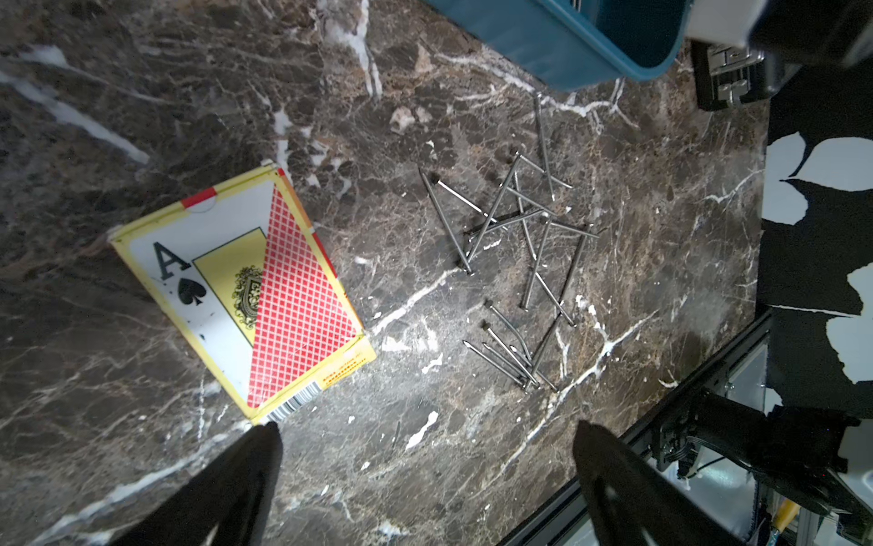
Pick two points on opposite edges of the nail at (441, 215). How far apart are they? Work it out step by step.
Physical size ≈ 7.6 cm
Endpoints: (418, 168), (471, 274)
Apparent size = sqrt((471 - 418)^2 + (274 - 168)^2) = 119 px
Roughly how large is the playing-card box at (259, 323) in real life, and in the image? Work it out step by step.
Physical size ≈ 10.1 cm
Endpoints: (192, 197), (302, 404)
Apparent size = sqrt((302 - 192)^2 + (404 - 197)^2) = 234 px
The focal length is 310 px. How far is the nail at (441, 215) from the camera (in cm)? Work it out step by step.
Distance from the camera = focal length * physical size / apparent size = 310 * 7.6 / 119 = 19.8 cm
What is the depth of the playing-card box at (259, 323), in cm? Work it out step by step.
Distance from the camera = focal length * physical size / apparent size = 310 * 10.1 / 234 = 13.4 cm
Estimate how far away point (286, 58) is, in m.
0.151
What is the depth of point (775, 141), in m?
0.508
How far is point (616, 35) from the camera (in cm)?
23.0
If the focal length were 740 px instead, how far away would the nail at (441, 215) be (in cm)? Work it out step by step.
Distance from the camera = focal length * physical size / apparent size = 740 * 7.6 / 119 = 47.3 cm
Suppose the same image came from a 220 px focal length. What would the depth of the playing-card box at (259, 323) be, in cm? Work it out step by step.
Distance from the camera = focal length * physical size / apparent size = 220 * 10.1 / 234 = 9.5 cm
